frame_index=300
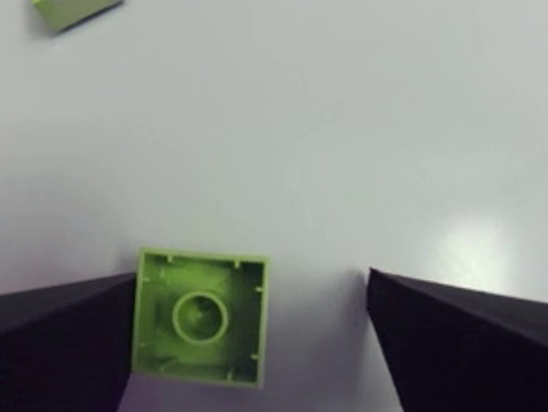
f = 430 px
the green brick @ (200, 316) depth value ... 0.105 metres
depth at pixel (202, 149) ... 0.128 metres
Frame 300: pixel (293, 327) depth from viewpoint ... 0.117 metres
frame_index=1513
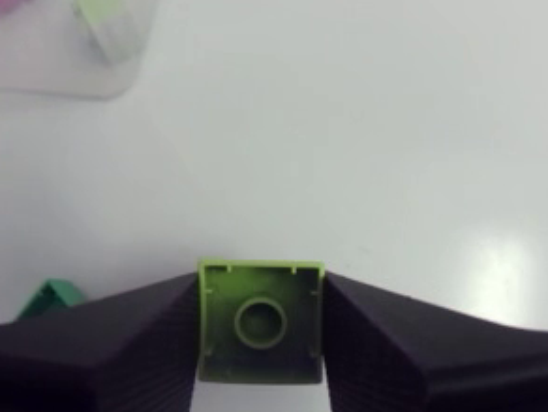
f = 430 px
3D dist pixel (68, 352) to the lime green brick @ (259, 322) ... 0.064 metres
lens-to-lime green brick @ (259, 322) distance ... 0.106 metres
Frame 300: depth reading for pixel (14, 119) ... 0.130 metres
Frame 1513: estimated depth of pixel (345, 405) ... 0.080 metres
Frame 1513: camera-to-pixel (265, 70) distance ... 0.189 metres
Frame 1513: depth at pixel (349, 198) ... 0.175 metres
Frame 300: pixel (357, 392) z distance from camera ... 0.114 metres
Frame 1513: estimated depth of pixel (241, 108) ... 0.186 metres
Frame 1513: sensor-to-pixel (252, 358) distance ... 0.106 metres
